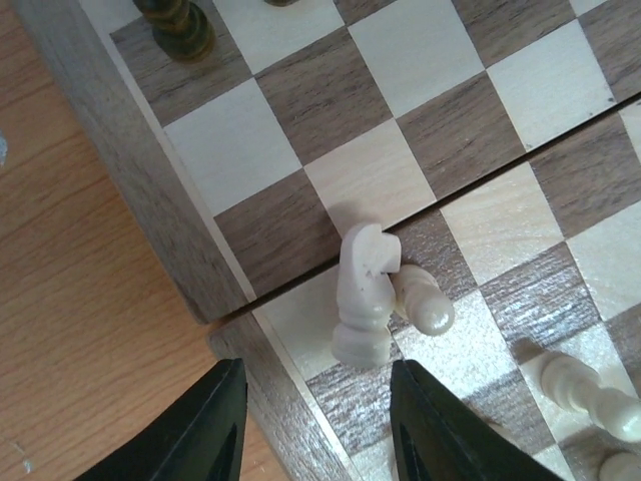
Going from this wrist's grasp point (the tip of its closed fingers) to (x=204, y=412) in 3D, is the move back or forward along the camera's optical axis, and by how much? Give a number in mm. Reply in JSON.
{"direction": "back", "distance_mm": 30}

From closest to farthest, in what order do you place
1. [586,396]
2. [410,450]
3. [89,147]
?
[410,450] → [586,396] → [89,147]

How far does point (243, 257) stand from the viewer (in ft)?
0.387

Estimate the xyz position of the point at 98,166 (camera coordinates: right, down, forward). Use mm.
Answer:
(-78, -27, 139)

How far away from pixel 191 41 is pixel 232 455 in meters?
0.103

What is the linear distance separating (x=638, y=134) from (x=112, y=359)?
0.631 ft

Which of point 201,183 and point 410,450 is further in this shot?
point 201,183

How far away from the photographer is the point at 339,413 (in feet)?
0.404

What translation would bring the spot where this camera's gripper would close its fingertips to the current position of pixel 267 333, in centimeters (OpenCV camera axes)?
(-1.6, -0.7, 2.5)

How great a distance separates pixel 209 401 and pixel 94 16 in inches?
4.38

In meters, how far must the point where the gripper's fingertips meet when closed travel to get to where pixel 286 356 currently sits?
0.027

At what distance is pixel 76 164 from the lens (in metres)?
0.139

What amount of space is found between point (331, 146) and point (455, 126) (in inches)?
1.47

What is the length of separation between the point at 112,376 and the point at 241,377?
0.275ft

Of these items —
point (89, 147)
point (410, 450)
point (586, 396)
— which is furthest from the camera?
point (89, 147)

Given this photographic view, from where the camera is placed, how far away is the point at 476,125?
11.6 cm

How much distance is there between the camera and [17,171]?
0.138m

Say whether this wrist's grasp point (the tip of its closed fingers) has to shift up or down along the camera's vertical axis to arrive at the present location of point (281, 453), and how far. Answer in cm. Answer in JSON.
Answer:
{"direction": "down", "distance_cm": 3.3}

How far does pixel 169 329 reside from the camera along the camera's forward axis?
0.477ft

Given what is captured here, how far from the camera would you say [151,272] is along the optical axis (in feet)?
0.470

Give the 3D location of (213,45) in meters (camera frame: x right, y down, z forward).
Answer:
(-0.030, -0.057, 0.113)

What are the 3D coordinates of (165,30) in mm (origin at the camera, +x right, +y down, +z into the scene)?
(-38, -53, 98)

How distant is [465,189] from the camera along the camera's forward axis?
0.390 feet

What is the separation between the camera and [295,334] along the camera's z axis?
120 millimetres

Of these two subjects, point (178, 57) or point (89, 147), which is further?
point (89, 147)

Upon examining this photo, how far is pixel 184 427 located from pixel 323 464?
8.0 cm

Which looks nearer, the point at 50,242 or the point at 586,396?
the point at 586,396
